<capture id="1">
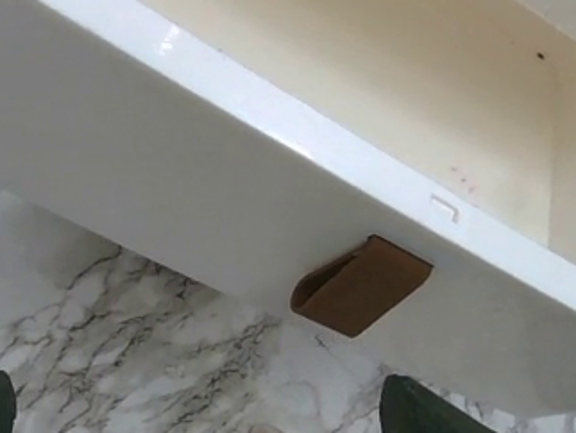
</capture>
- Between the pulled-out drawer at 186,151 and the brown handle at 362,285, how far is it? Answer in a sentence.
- The straight-line distance between the brown handle at 362,285 and the pulled-out drawer at 186,151 is 6.0 centimetres.
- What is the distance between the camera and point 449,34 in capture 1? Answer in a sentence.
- Point 449,34 in capture 1 lies at roughly 31.7 centimetres from the camera.
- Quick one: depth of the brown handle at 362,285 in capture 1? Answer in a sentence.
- The z-distance from the camera to the brown handle at 362,285 in capture 1 is 18.8 centimetres.
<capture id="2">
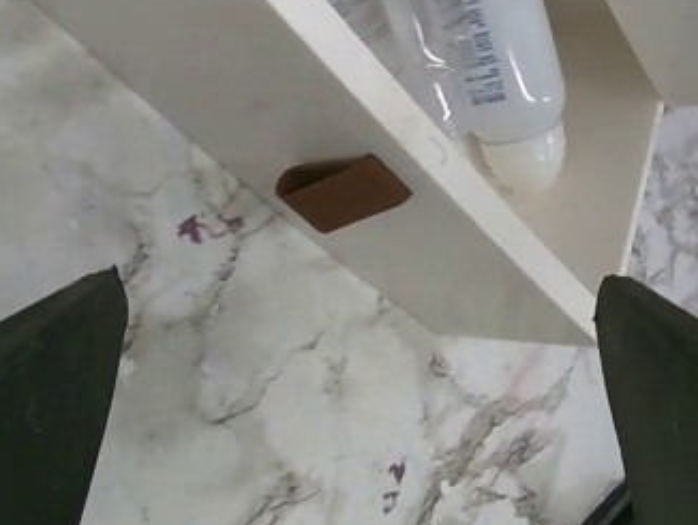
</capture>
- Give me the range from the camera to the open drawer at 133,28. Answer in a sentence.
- The photo places the open drawer at 133,28 at a depth of 21.8 centimetres.
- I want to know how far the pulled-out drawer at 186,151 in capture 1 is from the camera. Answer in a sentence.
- Looking through the camera, the pulled-out drawer at 186,151 in capture 1 is about 16.4 centimetres away.
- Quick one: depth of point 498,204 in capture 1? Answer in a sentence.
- As far as I can tell, point 498,204 in capture 1 is 29.5 centimetres from the camera.
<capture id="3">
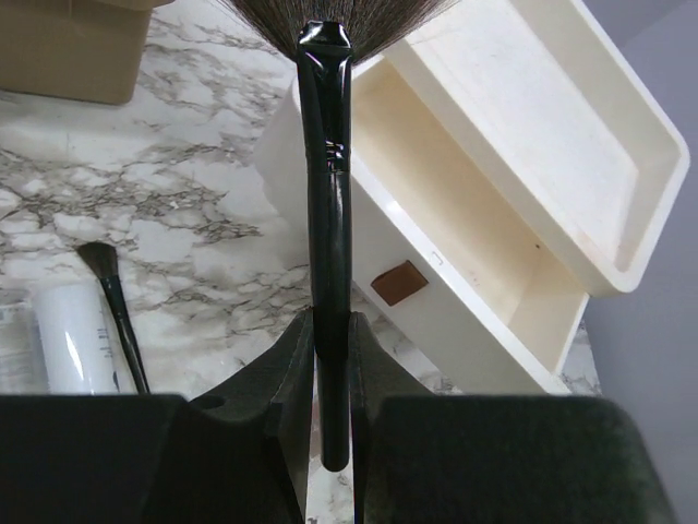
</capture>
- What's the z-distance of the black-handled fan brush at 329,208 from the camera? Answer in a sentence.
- The camera sees the black-handled fan brush at 329,208 at a depth of 13.3 centimetres.
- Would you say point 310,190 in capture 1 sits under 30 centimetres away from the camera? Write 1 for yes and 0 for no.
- 1
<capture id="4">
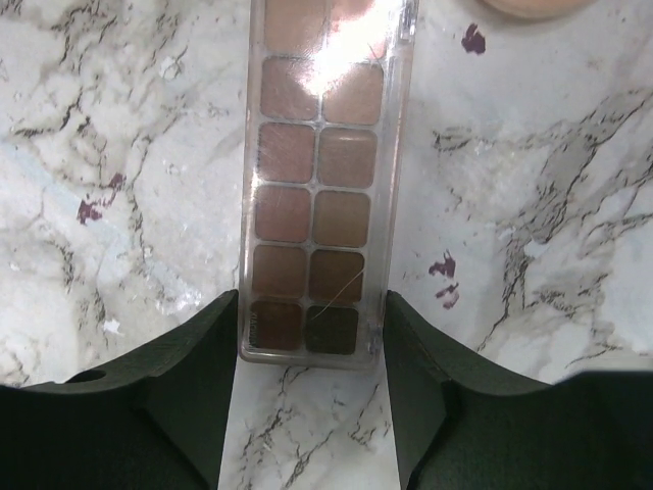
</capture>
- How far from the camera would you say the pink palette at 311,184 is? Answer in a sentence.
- The pink palette at 311,184 is at a depth of 13.9 centimetres.
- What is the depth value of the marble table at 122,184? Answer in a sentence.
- The distance from the camera to the marble table at 122,184 comes out to 14.9 centimetres.
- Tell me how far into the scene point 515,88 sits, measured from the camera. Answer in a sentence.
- The depth of point 515,88 is 13.7 centimetres.
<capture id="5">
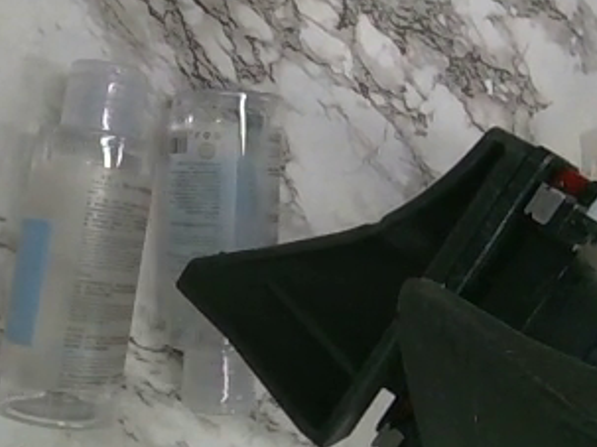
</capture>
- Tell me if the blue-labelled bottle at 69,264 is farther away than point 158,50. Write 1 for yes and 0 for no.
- 0
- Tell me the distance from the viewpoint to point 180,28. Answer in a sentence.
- Point 180,28 lies at roughly 29.6 centimetres from the camera.
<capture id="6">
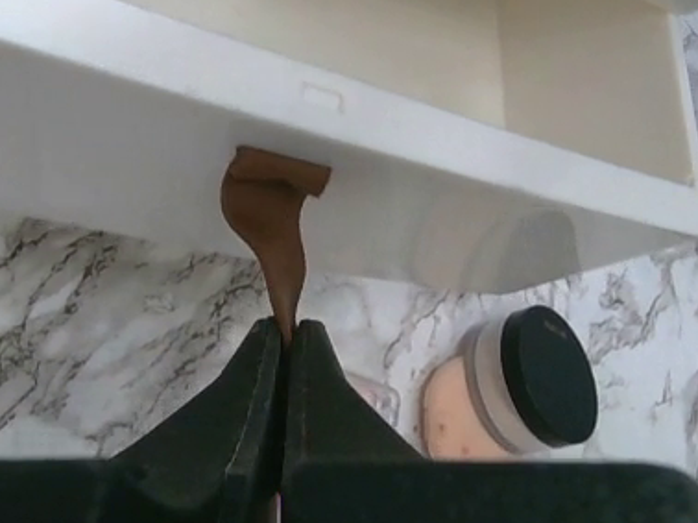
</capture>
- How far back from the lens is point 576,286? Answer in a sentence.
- As far as I can tell, point 576,286 is 39.6 centimetres from the camera.
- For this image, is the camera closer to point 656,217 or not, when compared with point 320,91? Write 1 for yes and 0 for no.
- 0
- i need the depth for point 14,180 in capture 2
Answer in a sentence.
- The estimated depth of point 14,180 in capture 2 from the camera is 22.4 centimetres.
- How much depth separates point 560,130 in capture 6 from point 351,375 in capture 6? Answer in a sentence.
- The front-to-back separation from point 560,130 in capture 6 back to point 351,375 in capture 6 is 6.1 centimetres.
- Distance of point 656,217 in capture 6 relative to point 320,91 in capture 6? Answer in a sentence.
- A straight line from point 320,91 in capture 6 to point 656,217 in capture 6 would be 10.0 centimetres long.
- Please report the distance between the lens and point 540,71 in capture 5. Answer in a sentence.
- Looking through the camera, point 540,71 in capture 5 is about 45.5 centimetres away.
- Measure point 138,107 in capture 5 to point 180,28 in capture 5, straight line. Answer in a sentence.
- Taking depth into account, point 138,107 in capture 5 and point 180,28 in capture 5 are 5.7 centimetres apart.
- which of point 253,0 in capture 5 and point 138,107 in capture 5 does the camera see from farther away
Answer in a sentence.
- Of point 253,0 in capture 5 and point 138,107 in capture 5, the more distant from the viewpoint is point 253,0 in capture 5.
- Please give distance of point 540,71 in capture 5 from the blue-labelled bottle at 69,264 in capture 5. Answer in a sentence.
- The distance separating point 540,71 in capture 5 and the blue-labelled bottle at 69,264 in capture 5 is roughly 31.9 centimetres.
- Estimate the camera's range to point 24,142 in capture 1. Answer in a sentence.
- Point 24,142 in capture 1 lies at roughly 17.5 centimetres from the camera.
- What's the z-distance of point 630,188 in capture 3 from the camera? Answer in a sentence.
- Point 630,188 in capture 3 sits 39.4 centimetres from the camera.
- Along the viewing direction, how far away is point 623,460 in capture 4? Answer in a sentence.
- Looking through the camera, point 623,460 in capture 4 is about 3.3 centimetres away.
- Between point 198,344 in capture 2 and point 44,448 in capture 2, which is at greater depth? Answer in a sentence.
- Between point 198,344 in capture 2 and point 44,448 in capture 2, the greater distance from the camera belongs to point 198,344 in capture 2.
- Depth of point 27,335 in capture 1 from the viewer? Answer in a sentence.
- The estimated depth of point 27,335 in capture 1 from the camera is 33.1 centimetres.
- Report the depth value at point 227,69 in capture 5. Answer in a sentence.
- Point 227,69 in capture 5 is at a depth of 31.2 centimetres.
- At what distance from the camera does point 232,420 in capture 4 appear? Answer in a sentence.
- Point 232,420 in capture 4 sits 16.6 centimetres from the camera.
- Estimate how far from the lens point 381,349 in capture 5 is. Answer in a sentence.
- Looking through the camera, point 381,349 in capture 5 is about 21.6 centimetres away.
